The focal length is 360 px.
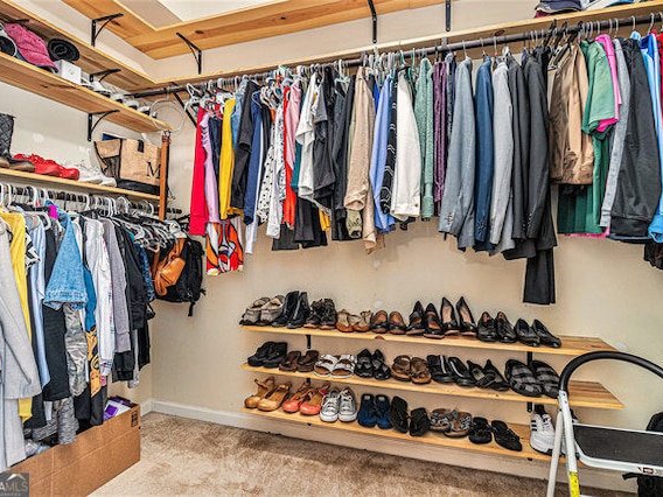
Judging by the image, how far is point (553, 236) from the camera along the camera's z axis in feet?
4.98

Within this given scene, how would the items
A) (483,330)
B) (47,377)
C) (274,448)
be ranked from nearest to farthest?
(47,377)
(483,330)
(274,448)

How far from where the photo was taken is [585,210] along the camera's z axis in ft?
5.15

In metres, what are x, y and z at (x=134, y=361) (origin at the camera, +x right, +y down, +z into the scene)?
(-1.06, 0.61, 1.91)

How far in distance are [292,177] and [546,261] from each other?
4.18 ft

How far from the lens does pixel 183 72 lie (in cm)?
269

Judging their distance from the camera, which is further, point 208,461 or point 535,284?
point 208,461

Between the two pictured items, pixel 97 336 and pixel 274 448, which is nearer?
pixel 97 336

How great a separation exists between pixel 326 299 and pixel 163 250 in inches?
44.2

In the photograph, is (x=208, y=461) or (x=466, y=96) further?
(x=208, y=461)

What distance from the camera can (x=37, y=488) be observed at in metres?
1.55

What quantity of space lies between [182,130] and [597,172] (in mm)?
2573

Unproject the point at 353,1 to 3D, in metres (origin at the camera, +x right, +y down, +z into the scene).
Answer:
(0.12, -1.42, 2.05)

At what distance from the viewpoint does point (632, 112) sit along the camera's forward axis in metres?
1.42

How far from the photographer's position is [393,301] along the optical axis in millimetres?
2191

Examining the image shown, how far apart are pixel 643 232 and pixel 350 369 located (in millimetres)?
1467

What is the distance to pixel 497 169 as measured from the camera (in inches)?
59.2

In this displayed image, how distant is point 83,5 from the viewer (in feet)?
6.89

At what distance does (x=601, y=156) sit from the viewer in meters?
1.47

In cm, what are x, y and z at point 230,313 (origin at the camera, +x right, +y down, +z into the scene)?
(-72, 46, 255)

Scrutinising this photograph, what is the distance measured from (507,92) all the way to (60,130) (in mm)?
2423

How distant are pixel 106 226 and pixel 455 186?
169 centimetres

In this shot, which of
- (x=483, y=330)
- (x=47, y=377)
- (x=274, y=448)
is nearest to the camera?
(x=47, y=377)
